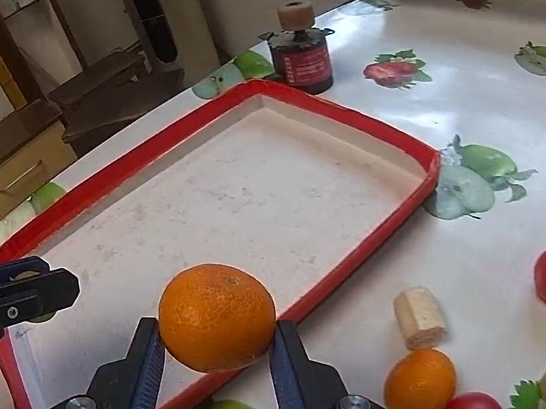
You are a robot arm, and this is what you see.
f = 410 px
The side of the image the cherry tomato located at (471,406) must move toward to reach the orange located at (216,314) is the left.
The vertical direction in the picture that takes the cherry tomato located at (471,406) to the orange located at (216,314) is up.
